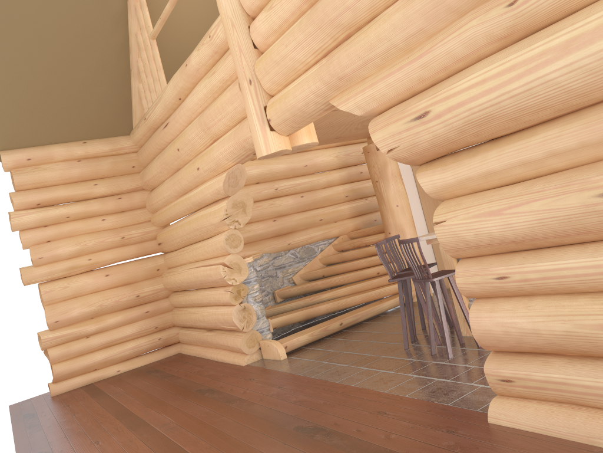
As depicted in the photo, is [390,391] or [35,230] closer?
[390,391]

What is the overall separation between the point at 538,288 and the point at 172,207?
6.91m

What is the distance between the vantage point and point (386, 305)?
8.76 m

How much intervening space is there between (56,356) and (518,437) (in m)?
8.14

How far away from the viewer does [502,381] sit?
370cm

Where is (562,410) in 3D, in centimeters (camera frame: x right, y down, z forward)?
(167, 118, 335)

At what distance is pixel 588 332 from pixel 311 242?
7092 millimetres

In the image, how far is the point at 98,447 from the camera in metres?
5.52

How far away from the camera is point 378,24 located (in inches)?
158

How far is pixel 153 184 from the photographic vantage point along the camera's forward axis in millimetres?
9877

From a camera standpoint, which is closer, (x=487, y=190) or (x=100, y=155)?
(x=487, y=190)

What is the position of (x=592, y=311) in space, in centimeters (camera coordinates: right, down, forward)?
(169, 49, 304)

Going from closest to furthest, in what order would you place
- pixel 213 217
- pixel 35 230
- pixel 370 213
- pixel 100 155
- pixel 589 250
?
pixel 589 250 < pixel 213 217 < pixel 35 230 < pixel 100 155 < pixel 370 213

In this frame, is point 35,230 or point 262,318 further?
point 35,230

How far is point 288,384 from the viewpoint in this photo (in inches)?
239

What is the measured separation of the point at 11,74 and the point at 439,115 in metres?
7.85

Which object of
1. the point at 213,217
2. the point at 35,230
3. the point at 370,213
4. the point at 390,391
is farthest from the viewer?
the point at 370,213

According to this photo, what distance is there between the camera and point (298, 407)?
5160 millimetres

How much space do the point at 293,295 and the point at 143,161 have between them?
3892 millimetres

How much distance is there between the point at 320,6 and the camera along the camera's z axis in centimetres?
455

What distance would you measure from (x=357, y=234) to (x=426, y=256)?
140cm

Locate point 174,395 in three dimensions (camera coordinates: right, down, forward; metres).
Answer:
(-1.69, 2.24, 6.94)

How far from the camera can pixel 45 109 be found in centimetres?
923
